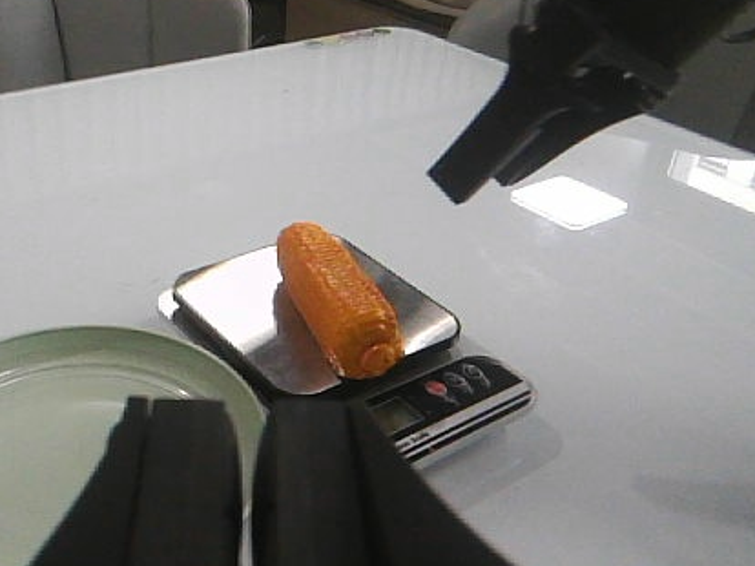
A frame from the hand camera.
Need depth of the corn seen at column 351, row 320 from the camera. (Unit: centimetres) around 47.1 centimetres
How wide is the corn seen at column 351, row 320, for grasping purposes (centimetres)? around 4.3 centimetres
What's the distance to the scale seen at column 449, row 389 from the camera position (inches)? around 19.9 inches
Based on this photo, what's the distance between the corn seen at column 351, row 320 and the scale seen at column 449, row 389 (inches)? around 3.2 inches
